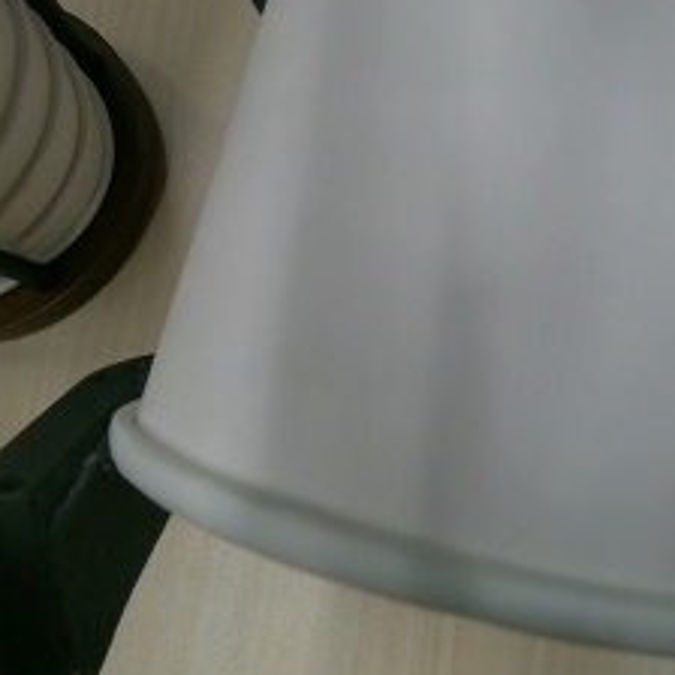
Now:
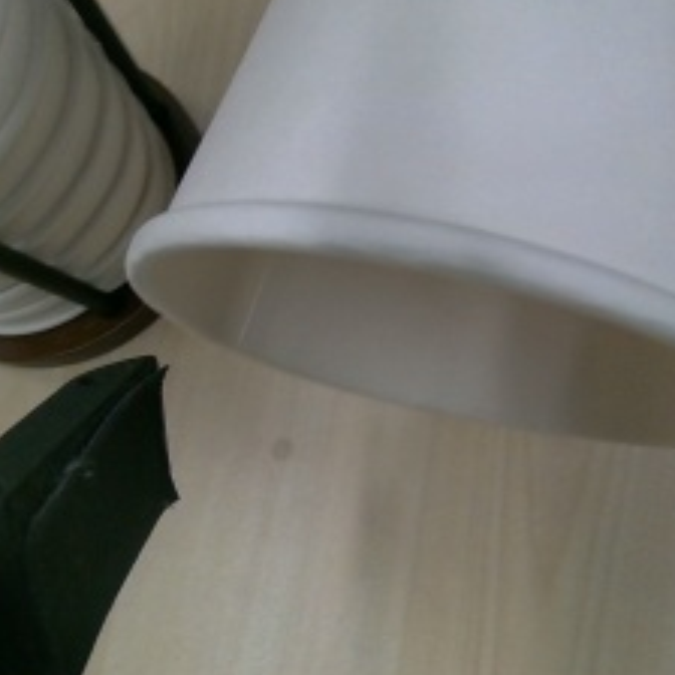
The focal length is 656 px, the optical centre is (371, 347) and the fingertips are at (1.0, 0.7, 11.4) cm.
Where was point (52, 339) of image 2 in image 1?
out of view
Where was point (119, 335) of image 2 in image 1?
[58, 309]
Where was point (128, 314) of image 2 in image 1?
[66, 287]
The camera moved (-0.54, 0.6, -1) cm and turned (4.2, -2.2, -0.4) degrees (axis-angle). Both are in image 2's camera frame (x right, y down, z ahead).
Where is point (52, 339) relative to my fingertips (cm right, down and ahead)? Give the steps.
Match in image 1: out of view, so can't triangulate
Depth ≈ 19.5 cm
Right of the camera = (x − centre x) × depth / focal length = (52 − 371) × 19.5 / 656 = -9.5 cm
Down from the camera = (y − centre y) × depth / focal length = (339 − 347) × 19.5 / 656 = -0.2 cm
From the fingertips = (right, down, depth) − fingertips = (-9.5, -0.2, 19.5) − (1.0, 0.7, 11.4) = (-10.5, -0.9, 8.1) cm
Would closing now pinch that exact spot? no
